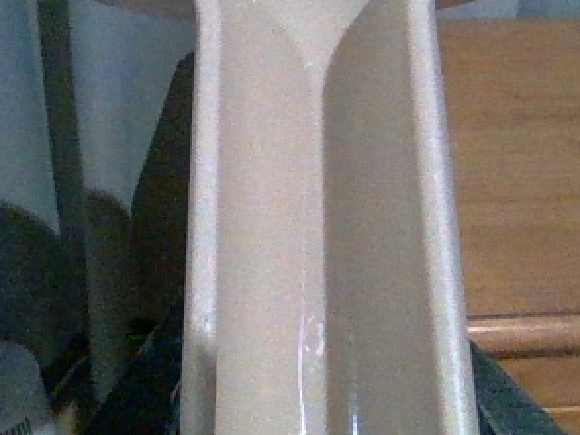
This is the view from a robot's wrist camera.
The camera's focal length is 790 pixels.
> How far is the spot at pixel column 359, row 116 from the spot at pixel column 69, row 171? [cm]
roughly 75.3 centimetres
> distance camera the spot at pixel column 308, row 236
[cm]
roughly 10.2 centimetres
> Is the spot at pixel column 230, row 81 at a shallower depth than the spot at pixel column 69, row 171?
yep
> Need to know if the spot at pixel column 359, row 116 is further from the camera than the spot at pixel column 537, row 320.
nope
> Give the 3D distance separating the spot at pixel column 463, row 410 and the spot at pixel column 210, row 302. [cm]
roughly 2.5 centimetres
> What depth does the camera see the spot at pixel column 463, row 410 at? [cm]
roughly 7.3 centimetres
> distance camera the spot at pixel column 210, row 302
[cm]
roughly 7.7 centimetres
